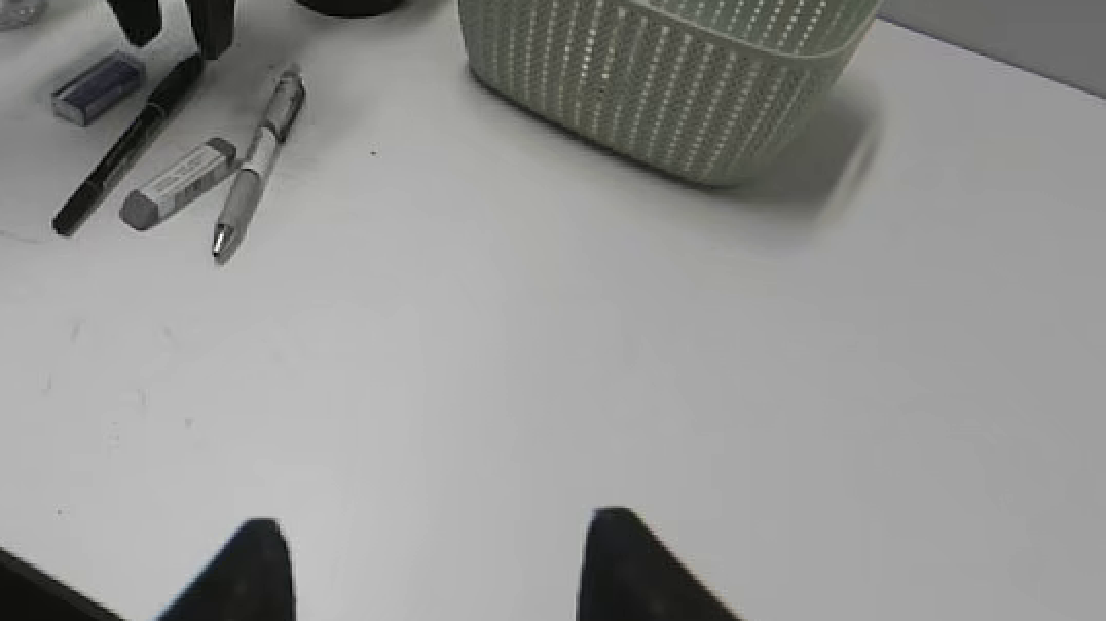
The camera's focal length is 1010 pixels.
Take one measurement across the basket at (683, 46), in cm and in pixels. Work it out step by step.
Real size ≈ 19.0 cm
Edge pixels: (469, 56), (850, 56)
Apparent size = 850 - 469 = 381 px
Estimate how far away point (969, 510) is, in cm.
40.3
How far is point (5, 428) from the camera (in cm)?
38.5
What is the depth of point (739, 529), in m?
0.387
